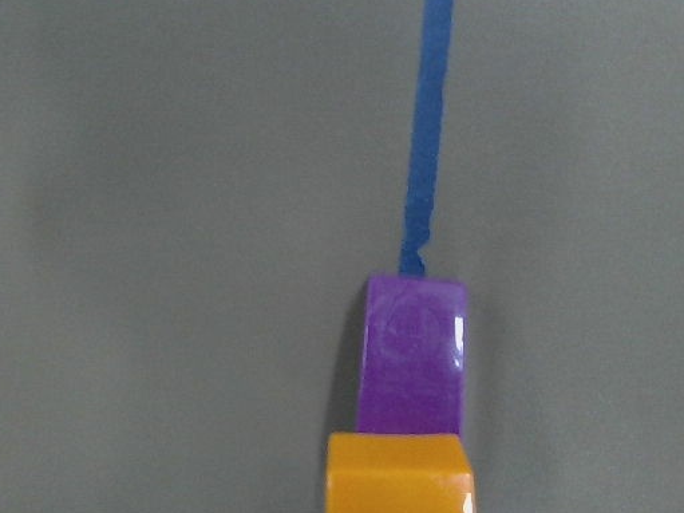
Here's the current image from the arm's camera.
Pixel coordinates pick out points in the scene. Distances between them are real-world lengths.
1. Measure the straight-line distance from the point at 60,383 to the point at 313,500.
Close to 10.2 cm.
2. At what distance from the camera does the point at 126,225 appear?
22.4 cm from the camera.
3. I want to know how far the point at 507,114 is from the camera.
I'd estimate 21.1 cm.
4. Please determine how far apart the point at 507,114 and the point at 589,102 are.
Roughly 2.8 cm.
